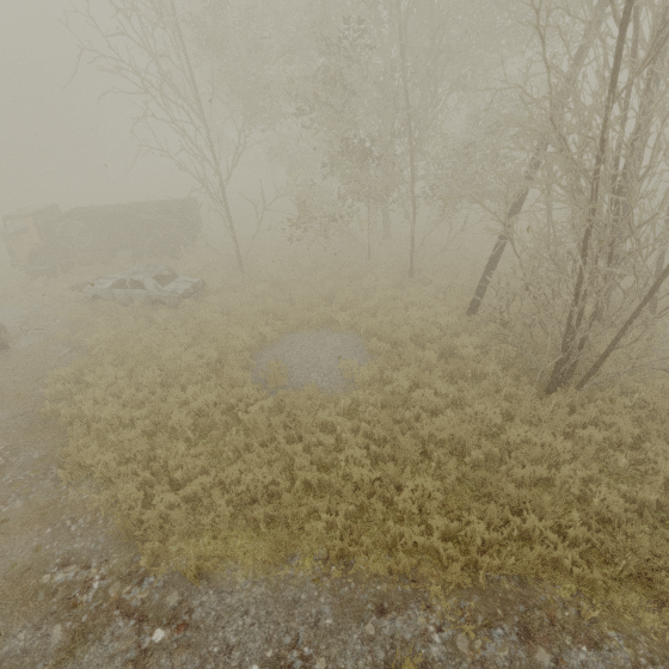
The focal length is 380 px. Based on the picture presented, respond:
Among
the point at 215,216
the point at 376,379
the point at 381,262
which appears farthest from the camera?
the point at 215,216

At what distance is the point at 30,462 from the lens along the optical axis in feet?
26.2

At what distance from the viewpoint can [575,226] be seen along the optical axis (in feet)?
25.1

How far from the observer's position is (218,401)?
8638 millimetres

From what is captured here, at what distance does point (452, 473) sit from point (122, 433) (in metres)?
7.07

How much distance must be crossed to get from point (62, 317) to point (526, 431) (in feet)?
51.6

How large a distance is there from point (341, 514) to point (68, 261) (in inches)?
703

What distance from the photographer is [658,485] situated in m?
6.01

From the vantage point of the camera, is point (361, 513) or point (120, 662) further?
point (361, 513)

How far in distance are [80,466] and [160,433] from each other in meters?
1.55

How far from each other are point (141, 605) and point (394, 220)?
21.4m

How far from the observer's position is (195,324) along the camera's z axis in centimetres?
1268

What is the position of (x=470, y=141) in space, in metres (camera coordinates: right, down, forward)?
(4.53, -6.40, 12.91)

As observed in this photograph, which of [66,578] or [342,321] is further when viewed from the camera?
[342,321]

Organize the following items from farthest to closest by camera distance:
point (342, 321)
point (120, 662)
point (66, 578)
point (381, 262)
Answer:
1. point (381, 262)
2. point (342, 321)
3. point (66, 578)
4. point (120, 662)

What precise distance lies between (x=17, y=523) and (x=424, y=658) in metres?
7.09

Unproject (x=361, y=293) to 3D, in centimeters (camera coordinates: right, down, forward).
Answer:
(99, -149, 1399)

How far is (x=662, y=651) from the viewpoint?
14.6ft

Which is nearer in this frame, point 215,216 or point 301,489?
point 301,489

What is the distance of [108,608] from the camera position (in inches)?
212

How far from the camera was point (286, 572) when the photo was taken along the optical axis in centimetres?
563

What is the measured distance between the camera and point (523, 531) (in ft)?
18.9

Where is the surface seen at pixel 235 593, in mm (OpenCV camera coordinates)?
(-1428, 3760, 5433)
